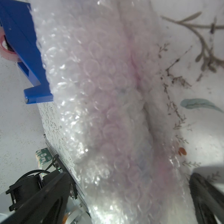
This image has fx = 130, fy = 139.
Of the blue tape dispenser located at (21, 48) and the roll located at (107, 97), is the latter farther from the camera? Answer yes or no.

No

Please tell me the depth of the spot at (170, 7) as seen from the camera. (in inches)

2.9 inches

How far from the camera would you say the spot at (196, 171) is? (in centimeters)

8.6 centimeters

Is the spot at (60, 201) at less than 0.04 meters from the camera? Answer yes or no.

No

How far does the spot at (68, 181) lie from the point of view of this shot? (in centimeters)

10.4 centimeters

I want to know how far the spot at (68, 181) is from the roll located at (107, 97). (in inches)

2.7 inches

